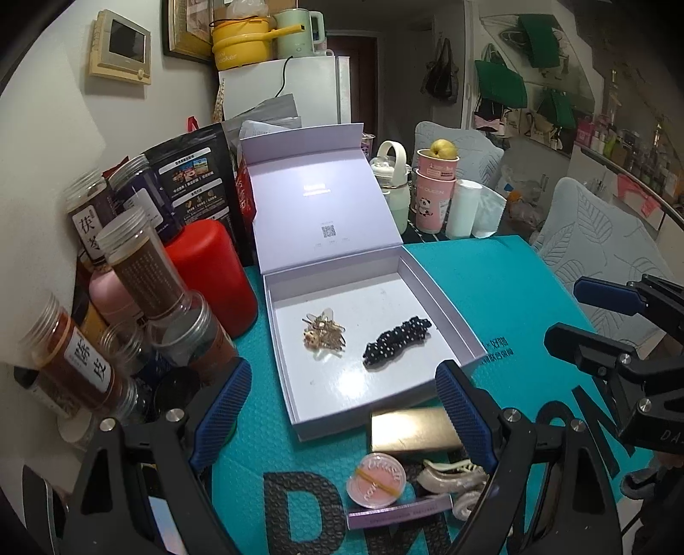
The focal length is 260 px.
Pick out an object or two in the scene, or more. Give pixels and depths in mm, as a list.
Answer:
- open box [445,308]: 326 mm

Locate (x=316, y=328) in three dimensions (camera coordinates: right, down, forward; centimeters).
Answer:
(-3.0, 4.9, 32.3)

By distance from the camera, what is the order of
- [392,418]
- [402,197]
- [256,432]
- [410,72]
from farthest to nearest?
[410,72]
[402,197]
[256,432]
[392,418]

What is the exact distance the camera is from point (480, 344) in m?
0.264

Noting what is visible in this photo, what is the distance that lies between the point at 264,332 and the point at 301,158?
0.313 meters

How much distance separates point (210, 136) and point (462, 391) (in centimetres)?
42.7

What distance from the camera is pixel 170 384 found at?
218 mm

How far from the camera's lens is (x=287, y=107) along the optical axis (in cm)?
50.5

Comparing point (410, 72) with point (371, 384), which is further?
point (410, 72)

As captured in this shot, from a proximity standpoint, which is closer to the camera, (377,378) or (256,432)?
(256,432)

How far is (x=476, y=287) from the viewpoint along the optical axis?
40.9 cm

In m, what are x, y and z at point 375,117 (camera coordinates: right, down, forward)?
(0.521, -2.549, 3.272)

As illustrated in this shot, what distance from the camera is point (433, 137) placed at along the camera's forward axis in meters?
0.798

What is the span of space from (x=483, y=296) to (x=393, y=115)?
334.5cm

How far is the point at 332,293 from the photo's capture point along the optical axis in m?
0.408

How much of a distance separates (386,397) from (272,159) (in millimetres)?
427

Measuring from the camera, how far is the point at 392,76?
2455 millimetres

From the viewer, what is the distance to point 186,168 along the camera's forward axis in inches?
11.95
